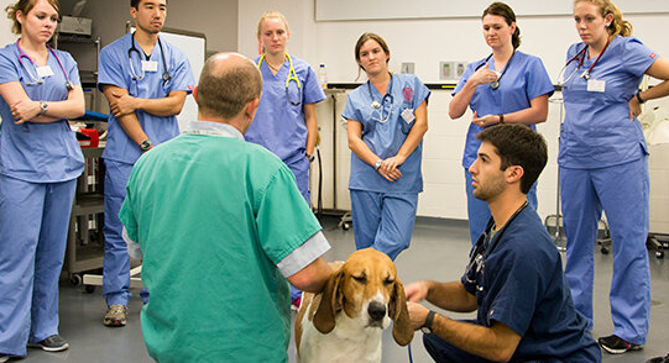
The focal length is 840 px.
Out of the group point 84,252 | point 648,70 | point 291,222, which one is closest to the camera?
point 291,222

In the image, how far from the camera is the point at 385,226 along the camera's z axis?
13.1ft

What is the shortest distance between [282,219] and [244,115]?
307 millimetres

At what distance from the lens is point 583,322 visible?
2.41m

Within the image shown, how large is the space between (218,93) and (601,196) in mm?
2262

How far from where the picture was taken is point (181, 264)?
1.95 meters

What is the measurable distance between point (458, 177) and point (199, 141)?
225 inches

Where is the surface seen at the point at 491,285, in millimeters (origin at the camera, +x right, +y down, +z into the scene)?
(437, 291, 2316)

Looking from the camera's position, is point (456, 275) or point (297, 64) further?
point (456, 275)

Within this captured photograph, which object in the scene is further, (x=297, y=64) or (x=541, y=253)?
(x=297, y=64)

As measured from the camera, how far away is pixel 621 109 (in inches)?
146

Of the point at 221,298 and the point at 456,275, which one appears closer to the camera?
the point at 221,298

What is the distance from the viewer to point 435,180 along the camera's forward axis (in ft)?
24.9

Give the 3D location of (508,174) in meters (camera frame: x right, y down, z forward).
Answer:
(0.49, -0.02, 2.37)

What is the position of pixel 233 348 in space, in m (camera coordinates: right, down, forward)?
(-0.24, 0.39, 1.96)

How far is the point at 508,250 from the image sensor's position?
7.41 ft

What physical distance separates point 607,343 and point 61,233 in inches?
98.2

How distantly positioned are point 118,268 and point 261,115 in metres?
1.07

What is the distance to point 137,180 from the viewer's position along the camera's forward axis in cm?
207

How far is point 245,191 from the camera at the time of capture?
1.93 m

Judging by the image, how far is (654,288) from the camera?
5.13m

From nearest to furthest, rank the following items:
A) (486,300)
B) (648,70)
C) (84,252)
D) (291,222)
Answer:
(291,222)
(486,300)
(648,70)
(84,252)

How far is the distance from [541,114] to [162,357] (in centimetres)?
253
